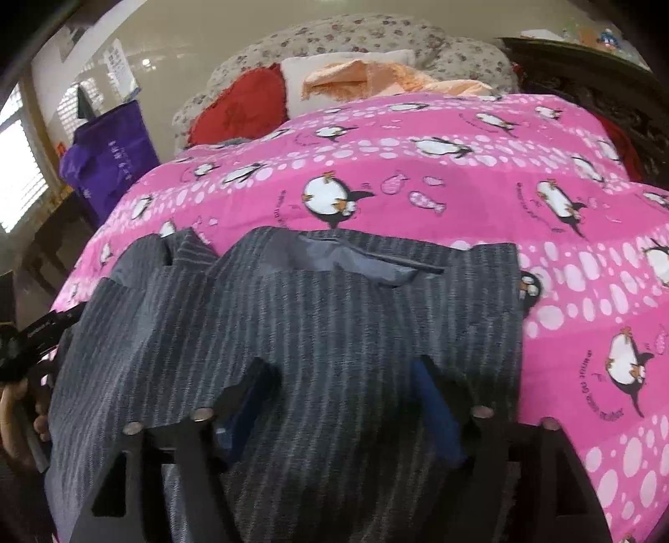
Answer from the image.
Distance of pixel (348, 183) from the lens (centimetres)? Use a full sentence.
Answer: Relative to the camera, pixel (348, 183) sits at a depth of 17.2 cm.
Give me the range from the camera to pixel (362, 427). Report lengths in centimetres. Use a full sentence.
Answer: Looking through the camera, pixel (362, 427) is about 9.2 cm away.
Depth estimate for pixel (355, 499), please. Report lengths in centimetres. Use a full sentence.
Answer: Measured from the camera, pixel (355, 499) is 7.4 cm away.
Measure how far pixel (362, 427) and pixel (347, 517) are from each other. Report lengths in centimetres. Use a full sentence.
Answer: Between pixel (362, 427) and pixel (347, 517), the distance is 3.9 cm.
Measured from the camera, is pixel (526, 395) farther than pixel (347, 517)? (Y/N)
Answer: Y
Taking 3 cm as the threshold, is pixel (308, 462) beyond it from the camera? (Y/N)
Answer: Y
